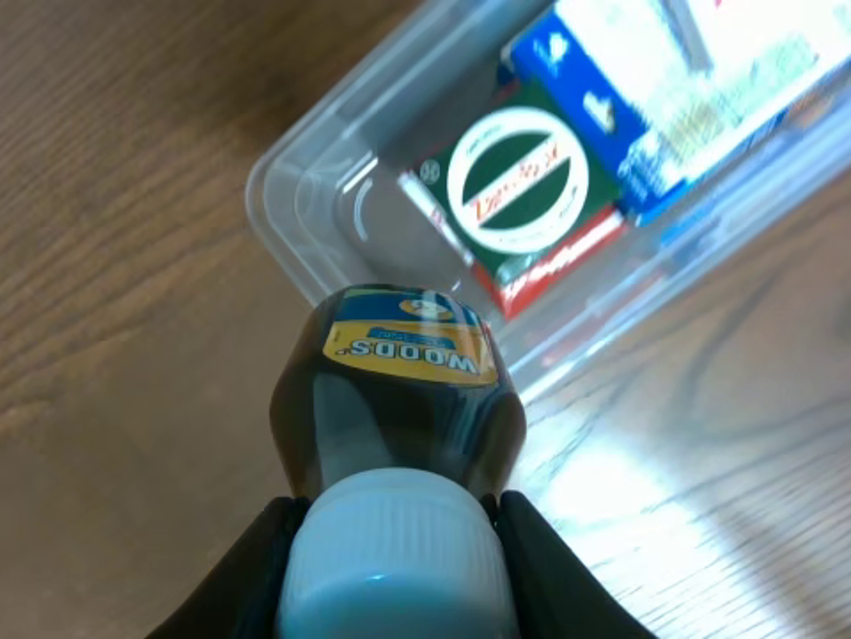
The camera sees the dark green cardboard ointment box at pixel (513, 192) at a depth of 24.0 cm.
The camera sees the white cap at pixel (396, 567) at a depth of 6.8 cm.
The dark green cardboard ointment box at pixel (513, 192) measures 6.7 cm across.
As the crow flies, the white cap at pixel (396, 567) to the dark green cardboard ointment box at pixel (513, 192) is 19.8 cm.
